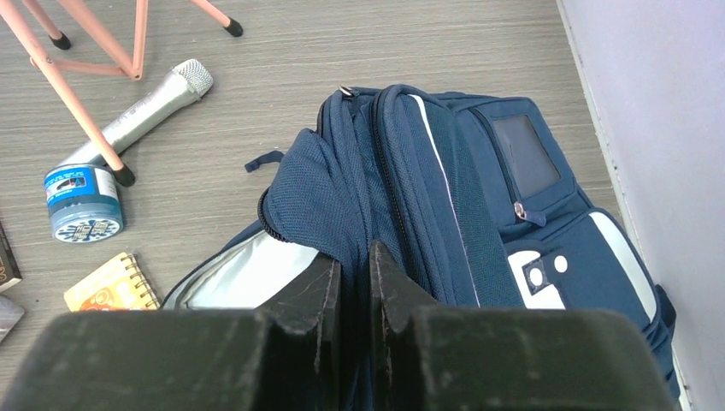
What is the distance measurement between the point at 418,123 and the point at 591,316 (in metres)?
0.15

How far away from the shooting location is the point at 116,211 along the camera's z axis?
417 millimetres

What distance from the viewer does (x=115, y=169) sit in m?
0.44

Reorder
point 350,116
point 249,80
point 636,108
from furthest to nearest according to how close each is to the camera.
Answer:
point 249,80, point 636,108, point 350,116

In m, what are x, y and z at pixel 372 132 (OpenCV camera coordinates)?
(0.003, -0.033, 0.163)

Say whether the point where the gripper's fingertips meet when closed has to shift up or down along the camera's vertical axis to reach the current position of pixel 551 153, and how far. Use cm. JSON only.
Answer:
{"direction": "up", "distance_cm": 7.2}

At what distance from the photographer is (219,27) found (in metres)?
0.54

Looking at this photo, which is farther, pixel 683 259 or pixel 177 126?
pixel 177 126

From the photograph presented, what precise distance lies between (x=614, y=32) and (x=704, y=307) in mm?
336

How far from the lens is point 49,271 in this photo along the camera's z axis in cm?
42.7

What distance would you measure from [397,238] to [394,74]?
0.41 meters

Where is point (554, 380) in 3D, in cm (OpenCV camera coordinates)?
(1.6, 1.5, 3.1)

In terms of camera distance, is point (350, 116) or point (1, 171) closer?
point (350, 116)

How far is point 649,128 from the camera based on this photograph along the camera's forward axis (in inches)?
16.63

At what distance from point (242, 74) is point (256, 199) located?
19.0 cm

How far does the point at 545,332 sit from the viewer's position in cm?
3.3

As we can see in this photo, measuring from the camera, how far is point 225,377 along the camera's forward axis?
32 millimetres

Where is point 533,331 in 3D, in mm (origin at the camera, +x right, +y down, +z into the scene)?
(15, 11, 33)

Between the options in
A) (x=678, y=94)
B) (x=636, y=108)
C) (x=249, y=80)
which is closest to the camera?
(x=678, y=94)

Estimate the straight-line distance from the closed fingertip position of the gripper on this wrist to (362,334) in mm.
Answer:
39

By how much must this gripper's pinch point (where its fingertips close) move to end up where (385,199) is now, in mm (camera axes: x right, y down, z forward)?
(11, -20, 3)

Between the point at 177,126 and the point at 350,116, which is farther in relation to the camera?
the point at 177,126

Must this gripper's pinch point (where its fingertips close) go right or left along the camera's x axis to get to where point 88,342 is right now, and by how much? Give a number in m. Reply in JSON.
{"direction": "left", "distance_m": 0.021}

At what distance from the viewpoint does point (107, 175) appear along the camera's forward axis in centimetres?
42.7

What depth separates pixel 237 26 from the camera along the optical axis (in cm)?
52.8

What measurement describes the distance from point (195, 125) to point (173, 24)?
18.4 centimetres

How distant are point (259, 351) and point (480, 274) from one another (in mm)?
157
